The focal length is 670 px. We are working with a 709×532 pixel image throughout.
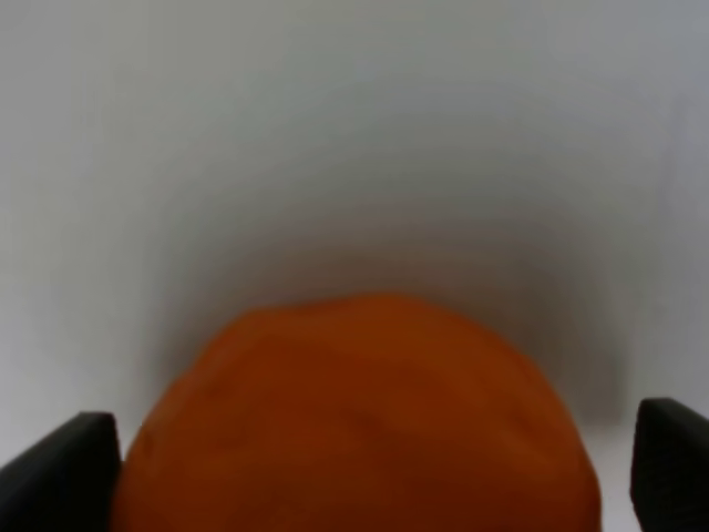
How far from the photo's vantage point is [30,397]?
5.44 inches

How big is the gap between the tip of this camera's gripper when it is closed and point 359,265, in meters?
0.033

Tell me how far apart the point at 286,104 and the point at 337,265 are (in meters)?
0.031

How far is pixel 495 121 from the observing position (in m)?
0.120

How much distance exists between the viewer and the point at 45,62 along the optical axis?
118 mm

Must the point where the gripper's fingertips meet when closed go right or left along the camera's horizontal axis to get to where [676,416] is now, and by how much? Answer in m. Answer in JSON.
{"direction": "right", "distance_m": 0.046}

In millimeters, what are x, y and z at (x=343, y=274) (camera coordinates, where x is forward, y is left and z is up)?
(130, 2, -1)

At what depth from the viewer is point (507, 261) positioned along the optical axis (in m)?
0.129

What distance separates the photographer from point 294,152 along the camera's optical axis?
0.122 meters

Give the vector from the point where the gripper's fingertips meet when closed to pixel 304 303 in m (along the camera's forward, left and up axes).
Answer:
(0.012, 0.014, 0.024)

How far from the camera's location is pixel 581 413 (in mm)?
138

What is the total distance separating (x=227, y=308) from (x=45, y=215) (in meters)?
0.038

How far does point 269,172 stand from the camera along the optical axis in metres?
0.124

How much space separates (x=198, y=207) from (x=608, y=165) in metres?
0.076

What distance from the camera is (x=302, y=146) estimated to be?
122mm

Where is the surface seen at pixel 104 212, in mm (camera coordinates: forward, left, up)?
(126, 47, 11)

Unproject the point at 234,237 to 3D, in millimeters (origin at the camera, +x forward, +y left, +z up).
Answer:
(127, 23, 6)

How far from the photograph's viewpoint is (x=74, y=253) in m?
0.129

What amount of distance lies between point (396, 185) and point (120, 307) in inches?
2.33

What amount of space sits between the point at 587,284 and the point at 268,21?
76 mm
